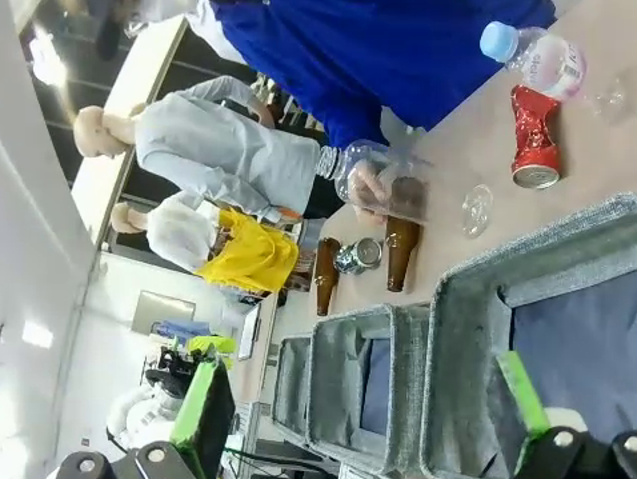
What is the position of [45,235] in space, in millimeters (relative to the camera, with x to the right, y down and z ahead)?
(-2378, -38, 3775)

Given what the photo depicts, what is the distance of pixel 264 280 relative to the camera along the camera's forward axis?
2.82m

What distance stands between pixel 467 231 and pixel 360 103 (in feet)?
1.12

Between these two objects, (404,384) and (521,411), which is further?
(404,384)

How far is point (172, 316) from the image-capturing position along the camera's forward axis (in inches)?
220.55

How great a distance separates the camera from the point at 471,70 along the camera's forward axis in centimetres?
70.1

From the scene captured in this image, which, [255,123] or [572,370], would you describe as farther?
[255,123]

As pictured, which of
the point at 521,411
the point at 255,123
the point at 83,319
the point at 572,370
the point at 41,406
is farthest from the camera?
the point at 83,319

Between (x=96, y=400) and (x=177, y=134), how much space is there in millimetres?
4533

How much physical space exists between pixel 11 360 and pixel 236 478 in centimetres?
224.6

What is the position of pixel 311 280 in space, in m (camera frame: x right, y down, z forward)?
(-0.044, 0.244, 2.856)

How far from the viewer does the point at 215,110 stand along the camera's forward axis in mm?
1526

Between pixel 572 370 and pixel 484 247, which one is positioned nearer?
pixel 572 370

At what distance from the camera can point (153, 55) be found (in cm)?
464.7

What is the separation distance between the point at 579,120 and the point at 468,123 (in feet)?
0.83

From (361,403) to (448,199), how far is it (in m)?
0.38

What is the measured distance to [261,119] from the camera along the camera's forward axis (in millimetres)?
1675

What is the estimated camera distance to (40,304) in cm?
382.4

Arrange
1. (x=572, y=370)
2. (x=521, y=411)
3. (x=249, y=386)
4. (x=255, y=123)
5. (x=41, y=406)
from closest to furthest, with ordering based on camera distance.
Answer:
1. (x=521, y=411)
2. (x=572, y=370)
3. (x=255, y=123)
4. (x=249, y=386)
5. (x=41, y=406)

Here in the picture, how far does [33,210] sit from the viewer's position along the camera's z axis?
3392 millimetres

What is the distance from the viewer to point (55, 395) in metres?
4.41

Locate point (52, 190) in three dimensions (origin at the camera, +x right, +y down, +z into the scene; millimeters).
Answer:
(-2308, -426, 3763)

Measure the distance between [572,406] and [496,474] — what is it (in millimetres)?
118
